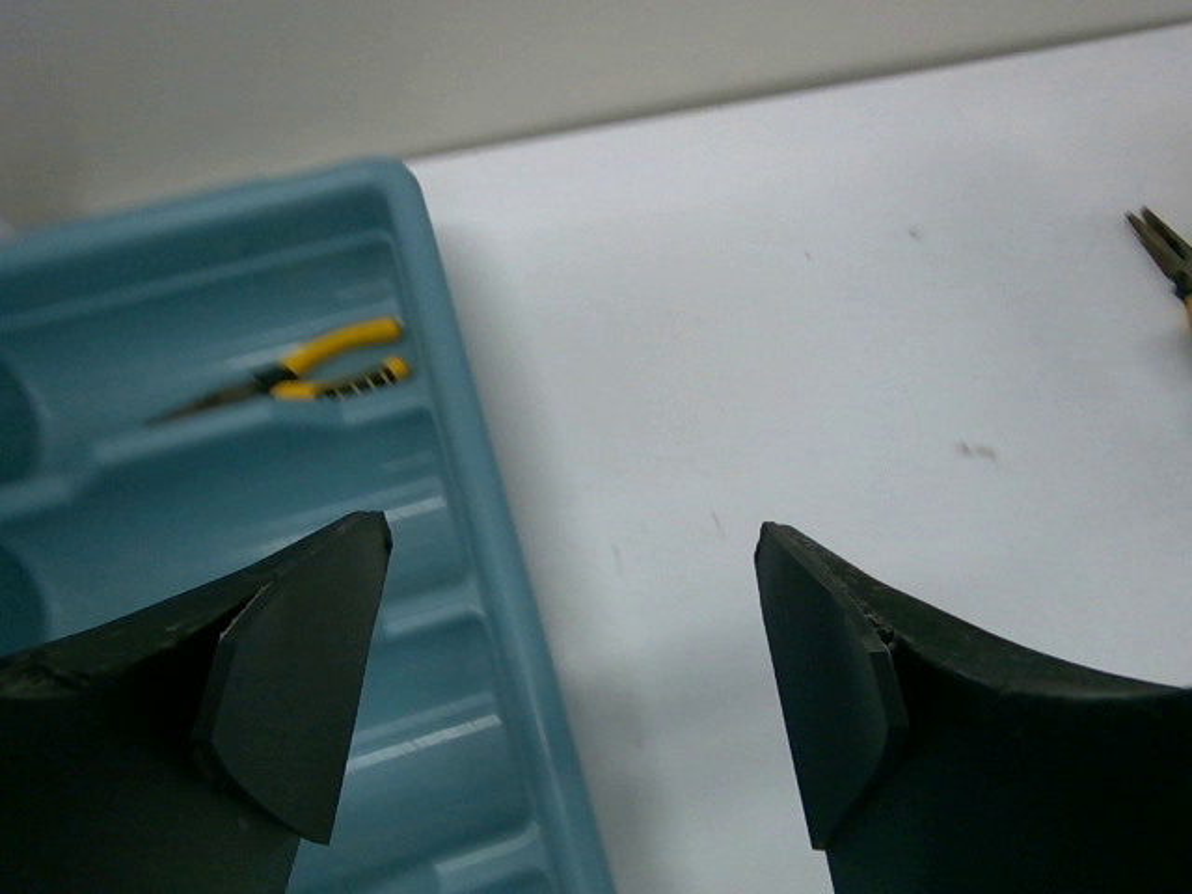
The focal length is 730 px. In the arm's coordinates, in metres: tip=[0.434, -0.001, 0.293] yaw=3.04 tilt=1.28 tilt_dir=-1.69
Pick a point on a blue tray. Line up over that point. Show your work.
Blue tray: pixel (187, 280)
Going straight down, the gripper lands at: (569, 676)
Offset right in the image ≈ -0.231 m
Offset up in the image ≈ 0.219 m
Image right, in the arm's axes = (cos(yaw), sin(yaw)) = (cos(3.04), sin(3.04)) = (-0.995, 0.101)
Image up, in the arm's axes = (-sin(yaw), cos(yaw)) = (-0.101, -0.995)
Move = offset right * image right + offset up * image up = -0.231 * (-0.995, 0.101) + 0.219 * (-0.101, -0.995) = (0.208, -0.241) m
Target = tip + move = (0.434, -0.001) + (0.208, -0.241) = (0.642, -0.242) m
Length of the move = sqrt(0.208^2 + (-0.241)^2) = 0.318 m
Already lined up (within 0.02 m)? 0.318 >= 0.02, so no
